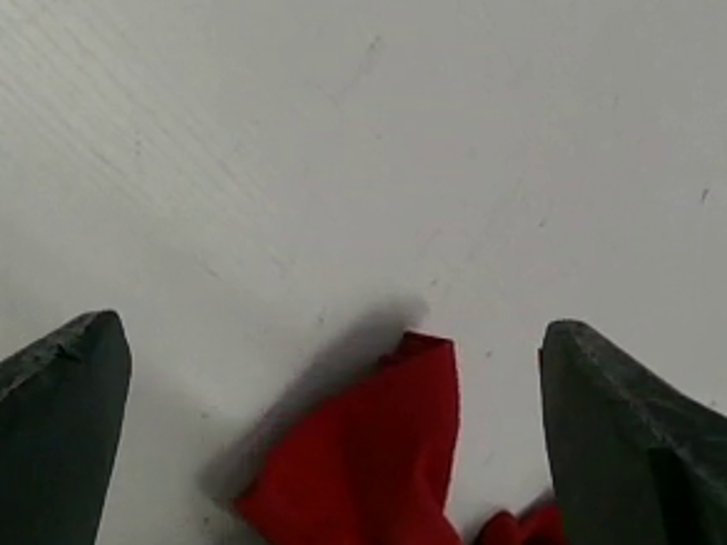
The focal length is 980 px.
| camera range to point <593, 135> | 41 cm |
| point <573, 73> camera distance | 38 cm |
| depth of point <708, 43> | 45 cm |
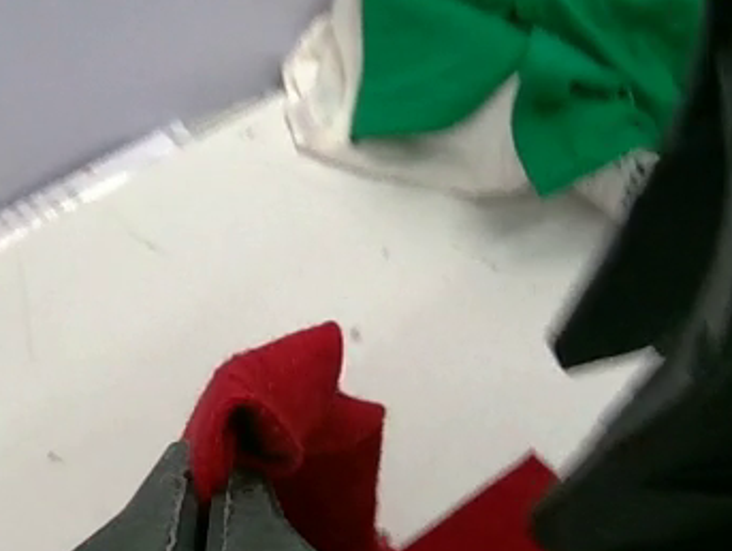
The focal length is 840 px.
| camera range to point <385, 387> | 53 cm |
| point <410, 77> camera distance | 61 cm |
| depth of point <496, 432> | 52 cm |
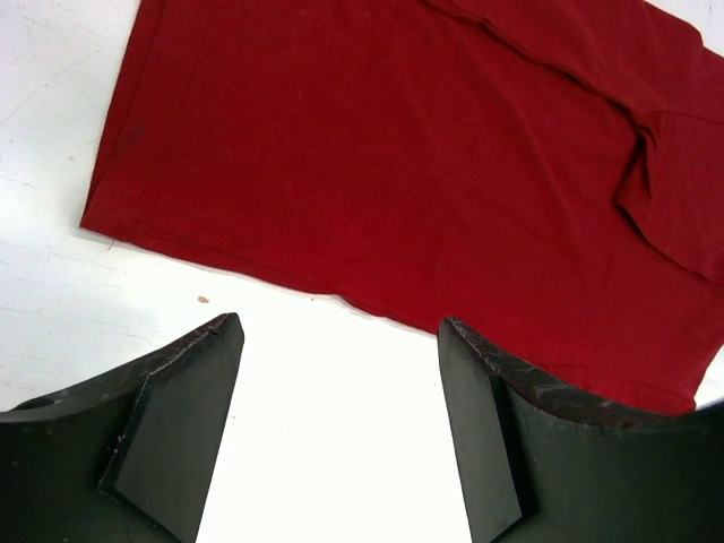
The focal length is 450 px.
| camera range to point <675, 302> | 46 cm |
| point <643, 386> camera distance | 45 cm |
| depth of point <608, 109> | 40 cm |
